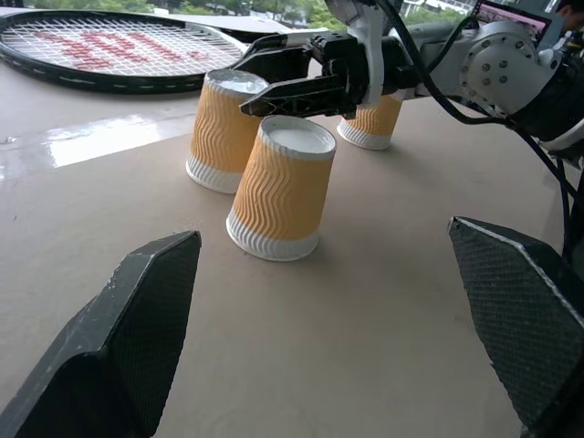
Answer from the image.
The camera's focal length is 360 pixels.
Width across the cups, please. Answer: 5.9 cm
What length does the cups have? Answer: 10.0 cm
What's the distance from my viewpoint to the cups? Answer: 23.4 cm
